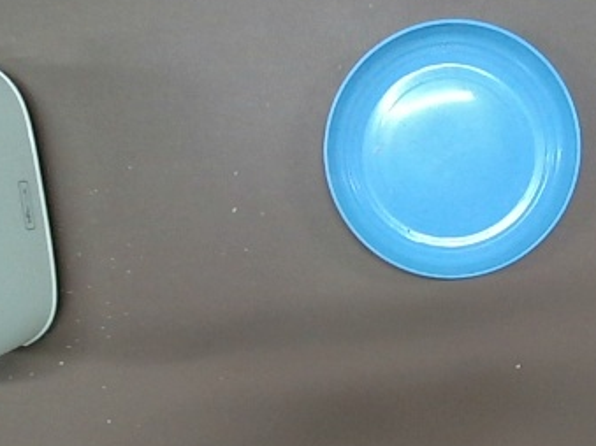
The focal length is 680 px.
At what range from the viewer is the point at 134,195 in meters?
0.577

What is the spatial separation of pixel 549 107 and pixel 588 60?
0.054 meters

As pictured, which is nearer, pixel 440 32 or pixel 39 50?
pixel 440 32

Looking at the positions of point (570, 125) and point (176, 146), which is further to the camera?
point (176, 146)

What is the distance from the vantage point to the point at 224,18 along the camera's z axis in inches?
21.87

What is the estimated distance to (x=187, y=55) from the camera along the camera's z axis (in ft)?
1.842

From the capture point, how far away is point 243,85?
0.559 metres

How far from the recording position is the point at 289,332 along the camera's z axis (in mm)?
575

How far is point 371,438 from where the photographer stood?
576mm

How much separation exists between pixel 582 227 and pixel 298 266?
23.8 centimetres

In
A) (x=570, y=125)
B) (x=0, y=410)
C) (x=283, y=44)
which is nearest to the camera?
(x=570, y=125)

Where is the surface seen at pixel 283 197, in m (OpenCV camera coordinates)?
(-0.010, -0.020, 0.564)

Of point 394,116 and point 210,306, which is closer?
point 394,116

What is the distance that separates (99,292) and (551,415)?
0.398 meters

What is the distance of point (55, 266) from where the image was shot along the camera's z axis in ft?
1.928

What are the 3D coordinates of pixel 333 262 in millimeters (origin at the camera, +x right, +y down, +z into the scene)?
(30, 33, 565)

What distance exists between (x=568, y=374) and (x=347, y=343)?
0.191 meters

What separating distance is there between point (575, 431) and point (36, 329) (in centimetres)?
45.6

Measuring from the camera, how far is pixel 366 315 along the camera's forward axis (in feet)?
1.858

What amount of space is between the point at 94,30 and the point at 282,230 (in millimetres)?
216

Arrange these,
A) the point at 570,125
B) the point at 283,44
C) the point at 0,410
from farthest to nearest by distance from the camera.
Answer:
the point at 0,410, the point at 283,44, the point at 570,125

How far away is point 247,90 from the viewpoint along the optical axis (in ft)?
1.834

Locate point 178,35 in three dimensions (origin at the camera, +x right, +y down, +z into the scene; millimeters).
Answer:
(-93, -147, 561)
